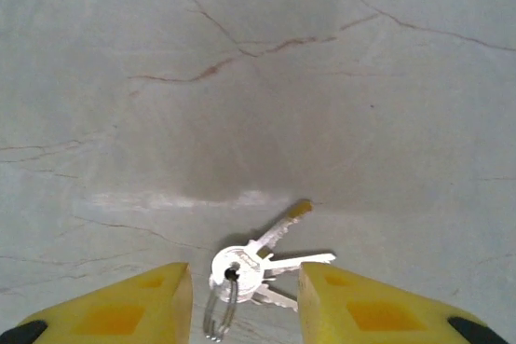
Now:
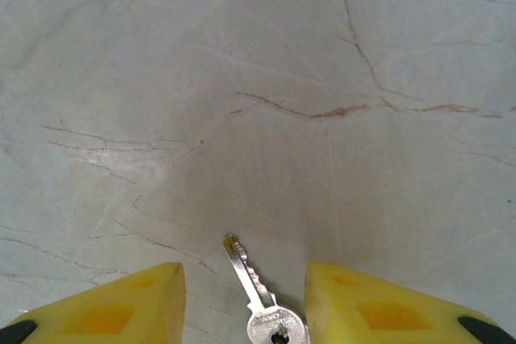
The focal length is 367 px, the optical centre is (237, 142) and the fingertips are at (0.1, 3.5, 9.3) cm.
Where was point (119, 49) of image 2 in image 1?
[28, 69]
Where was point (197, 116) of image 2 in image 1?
[105, 106]
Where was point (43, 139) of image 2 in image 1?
out of view
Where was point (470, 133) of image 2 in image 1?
[318, 58]
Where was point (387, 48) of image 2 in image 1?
[228, 8]
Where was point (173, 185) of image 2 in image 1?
[106, 170]
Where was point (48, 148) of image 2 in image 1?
[0, 167]
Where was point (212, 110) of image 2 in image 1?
[114, 97]
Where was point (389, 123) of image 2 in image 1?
[253, 68]
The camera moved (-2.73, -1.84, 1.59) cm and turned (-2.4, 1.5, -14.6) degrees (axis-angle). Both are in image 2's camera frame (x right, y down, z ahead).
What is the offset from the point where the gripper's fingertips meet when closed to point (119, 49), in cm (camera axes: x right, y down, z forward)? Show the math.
Same point in image 1: (28, 69)
Lens distortion: small
Corrected for the turn = (28, 69) rotated by (2.4, -1.5, 14.6) degrees = (40, -1)
Shift in x = 40 − 119 = -79 px
Pixels from centre = 40 − 237 = -197 px
Depth = (focal length × move right − pixels from centre × move ahead) ÷ shift = (367 × (-2.73) − (-197) × 1.59) ÷ (-79) = (-1001.91 − (-313.23)) ÷ (-79) = -688.68 ÷ (-79) = 8.7 cm
Right of the camera = (x − centre x) × depth ÷ focal length = (119 − 237) × 8.7 ÷ 367 = -2.8 cm
Down from the camera = (y − centre y) × depth ÷ focal length = (49 − 142) × 8.7 ÷ 367 = -2.2 cm
From the fingertips = (right, down, depth) − fingertips = (-2.8, -2.2, 8.7) − (0.1, 3.5, 9.3) = (-2.9, -5.7, -0.6) cm
Between the fingers? no
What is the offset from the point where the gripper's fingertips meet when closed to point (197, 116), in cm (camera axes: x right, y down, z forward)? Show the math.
Same point in image 1: (105, 106)
Lens distortion: small
Corrected for the turn = (105, 106) rotated by (2.4, -1.5, 14.6) degrees = (109, 56)
Shift in x = 109 − 197 = -88 px
Pixels from centre = 109 − 237 = -128 px
Depth = (focal length × move right − pixels from centre × move ahead) ÷ shift = (367 × (-2.73) − (-128) × 1.59) ÷ (-88) = (-1001.91 − (-203.52)) ÷ (-88) = -798.39 ÷ (-88) = 9.1 cm
Right of the camera = (x − centre x) × depth ÷ focal length = (197 − 237) × 9.1 ÷ 367 = -1.0 cm
Down from the camera = (y − centre y) × depth ÷ focal length = (116 − 142) × 9.1 ÷ 367 = -0.6 cm
From the fingertips = (right, down, depth) − fingertips = (-1.0, -0.6, 9.1) − (0.1, 3.5, 9.3) = (-1.1, -4.1, -0.2) cm
Between the fingers? no
